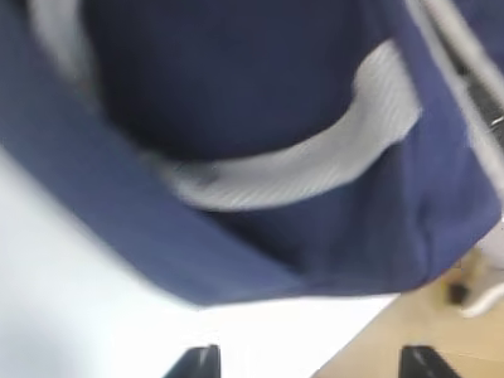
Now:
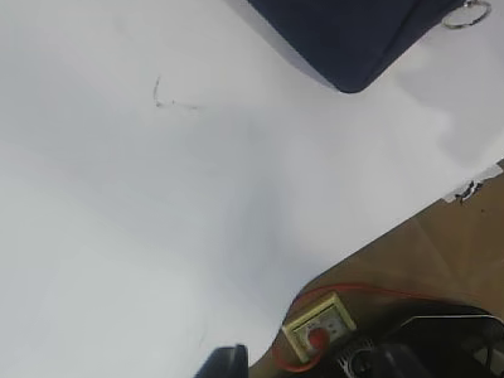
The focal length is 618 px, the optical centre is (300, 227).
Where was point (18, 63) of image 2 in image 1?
out of view
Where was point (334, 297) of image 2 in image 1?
hidden
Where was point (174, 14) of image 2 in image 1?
out of view
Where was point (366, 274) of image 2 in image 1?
hidden
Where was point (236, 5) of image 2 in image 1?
[37, 188]
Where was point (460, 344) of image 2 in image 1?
hidden
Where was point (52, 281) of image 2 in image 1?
out of view
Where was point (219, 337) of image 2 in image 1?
out of view
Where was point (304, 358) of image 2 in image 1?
out of view
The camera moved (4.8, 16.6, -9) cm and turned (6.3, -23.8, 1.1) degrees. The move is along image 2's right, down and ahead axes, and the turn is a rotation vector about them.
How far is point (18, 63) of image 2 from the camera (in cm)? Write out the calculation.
In image 1: out of view, so can't triangulate
Estimated depth ≈ 39.3 cm
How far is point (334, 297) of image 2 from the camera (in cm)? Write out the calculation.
In image 1: hidden, so can't triangulate
Estimated depth ≈ 114.6 cm
